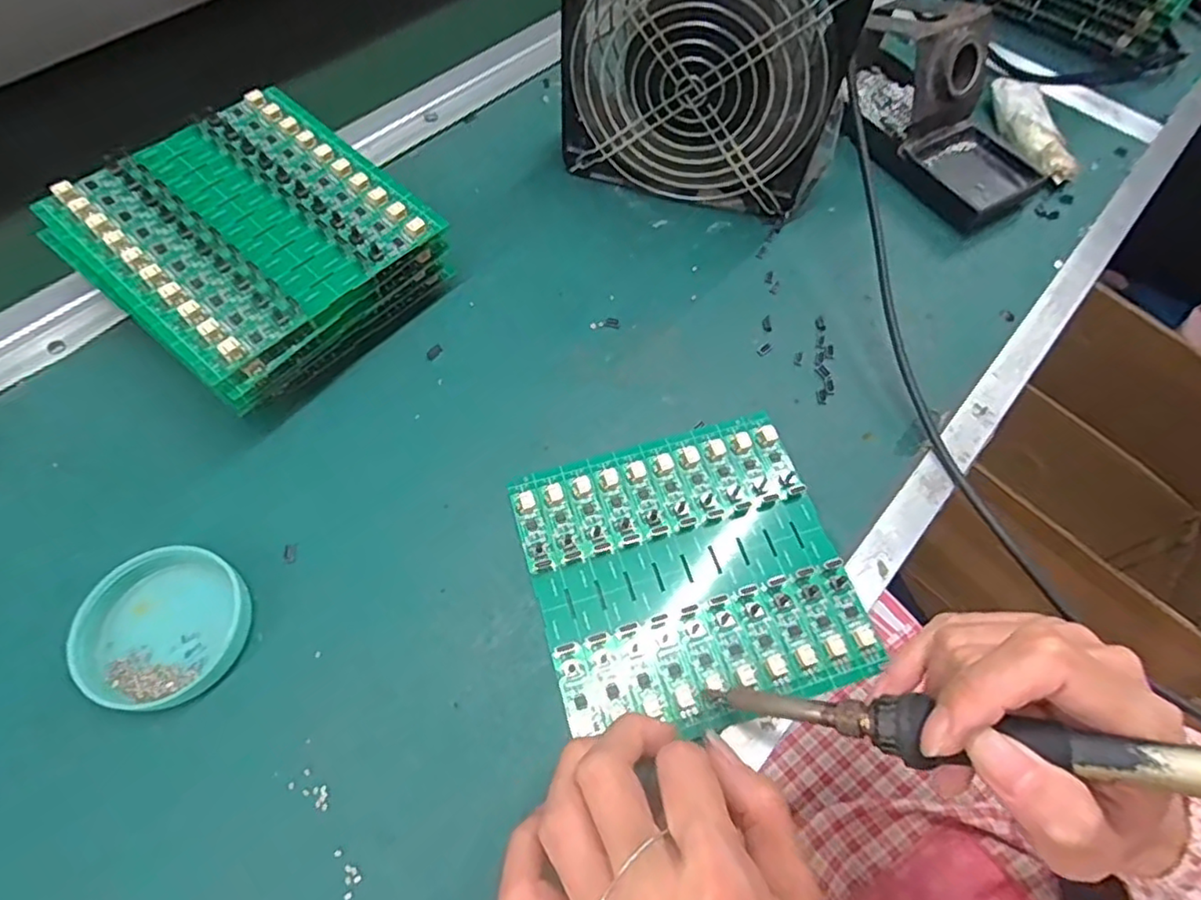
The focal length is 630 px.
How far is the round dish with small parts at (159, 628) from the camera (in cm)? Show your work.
Opposite edges: (70, 628), (250, 628)
Physical size ≈ 7.6 cm
Size in pixels = 250 − 70 = 180 px
Distance from the camera = focal length × physical size / size in pixels = 630 × 7.6 / 180 = 26.6 cm
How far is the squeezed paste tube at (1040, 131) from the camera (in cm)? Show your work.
Opposite edges: (1002, 77), (1057, 185)
Physical size ≈ 8.6 cm
Size in pixels = √((1057 − 1002)² + (185 − 77)²) = 121 px
Distance from the camera = focal length × physical size / size in pixels = 630 × 8.6 / 121 = 44.8 cm
